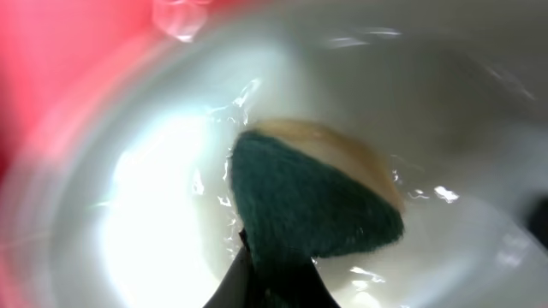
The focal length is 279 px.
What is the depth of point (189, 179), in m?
0.083
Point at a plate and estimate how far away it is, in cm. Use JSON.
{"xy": [147, 223], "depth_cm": 8.5}
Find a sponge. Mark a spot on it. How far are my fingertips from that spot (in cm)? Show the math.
Where the fingertips would meet: pixel (272, 252), depth ≈ 9.5 cm
Sponge: pixel (317, 201), depth ≈ 7.9 cm
Forward = object depth − fingertip depth = 7.9 − 9.5 = -1.6 cm
Right of the fingertips ≈ 1.3 cm
Down from the fingertips ≈ -2.1 cm
Straight-line distance = √(forward² + right² + down²) = √((-1.6)² + 1.3² + (-2.1)²) = 2.9 cm
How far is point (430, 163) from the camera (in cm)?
9.4
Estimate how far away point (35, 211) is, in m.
0.076
